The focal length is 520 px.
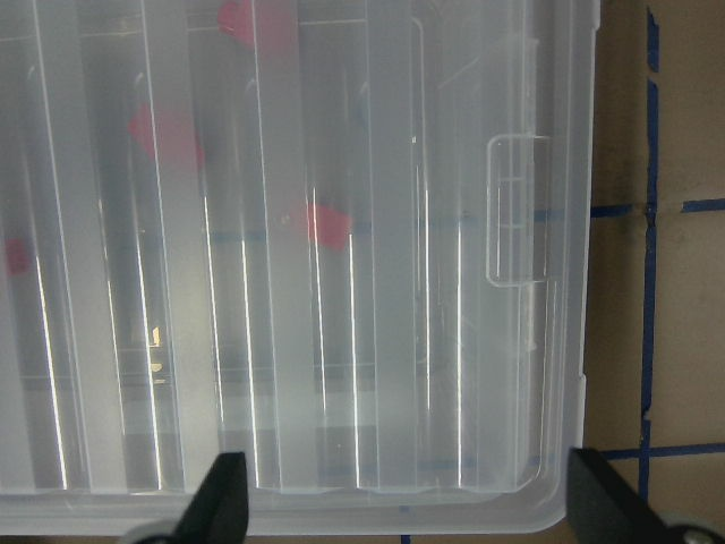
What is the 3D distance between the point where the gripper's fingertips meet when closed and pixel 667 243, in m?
0.425

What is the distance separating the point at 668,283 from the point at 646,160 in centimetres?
11.7

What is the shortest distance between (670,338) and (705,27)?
27.9cm

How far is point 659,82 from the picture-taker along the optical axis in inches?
18.08

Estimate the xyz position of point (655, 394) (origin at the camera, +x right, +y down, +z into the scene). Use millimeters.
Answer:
(276, 122, 505)

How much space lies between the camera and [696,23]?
451mm

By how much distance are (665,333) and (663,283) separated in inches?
1.91

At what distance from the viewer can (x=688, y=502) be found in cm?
52.4

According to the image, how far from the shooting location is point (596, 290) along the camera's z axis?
48.8cm

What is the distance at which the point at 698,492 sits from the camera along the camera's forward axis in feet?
1.711

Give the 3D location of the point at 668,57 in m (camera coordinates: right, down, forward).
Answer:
(0.262, -0.185, 0.456)

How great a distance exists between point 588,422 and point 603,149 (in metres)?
0.260

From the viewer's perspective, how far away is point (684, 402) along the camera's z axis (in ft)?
1.661

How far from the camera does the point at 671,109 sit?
0.463 meters

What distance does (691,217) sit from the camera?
0.478 meters

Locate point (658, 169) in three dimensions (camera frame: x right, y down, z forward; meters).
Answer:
(0.261, -0.089, 0.471)

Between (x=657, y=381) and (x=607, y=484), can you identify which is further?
(x=657, y=381)

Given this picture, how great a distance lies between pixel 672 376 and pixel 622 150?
0.730 ft

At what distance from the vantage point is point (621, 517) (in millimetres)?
114

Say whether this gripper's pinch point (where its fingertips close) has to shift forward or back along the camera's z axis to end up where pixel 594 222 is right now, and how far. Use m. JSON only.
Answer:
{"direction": "forward", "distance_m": 0.319}

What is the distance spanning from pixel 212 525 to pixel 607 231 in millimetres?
454

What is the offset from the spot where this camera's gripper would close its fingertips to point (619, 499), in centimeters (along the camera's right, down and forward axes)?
(4.5, -0.8, -4.2)

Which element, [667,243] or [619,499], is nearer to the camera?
[619,499]

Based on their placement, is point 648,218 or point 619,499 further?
point 648,218
